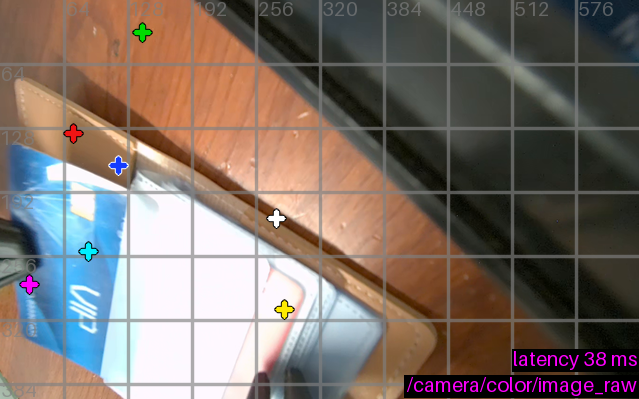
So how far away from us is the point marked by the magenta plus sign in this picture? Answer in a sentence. The range from the camera to the point marked by the magenta plus sign is 12.3 centimetres.
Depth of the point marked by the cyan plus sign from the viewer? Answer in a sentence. The depth of the point marked by the cyan plus sign is 11.0 centimetres.
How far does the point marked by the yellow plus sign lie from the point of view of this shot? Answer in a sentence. The range from the camera to the point marked by the yellow plus sign is 9.1 centimetres.
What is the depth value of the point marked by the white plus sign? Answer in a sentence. The camera sees the point marked by the white plus sign at a depth of 9.2 centimetres.
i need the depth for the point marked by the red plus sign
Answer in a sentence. The picture puts the point marked by the red plus sign at a depth of 10.7 centimetres.
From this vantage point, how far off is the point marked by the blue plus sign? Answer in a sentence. Measured from the camera, the point marked by the blue plus sign is 10.3 centimetres away.
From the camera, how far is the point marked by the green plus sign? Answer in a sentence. From the lens, the point marked by the green plus sign is about 9.6 centimetres away.
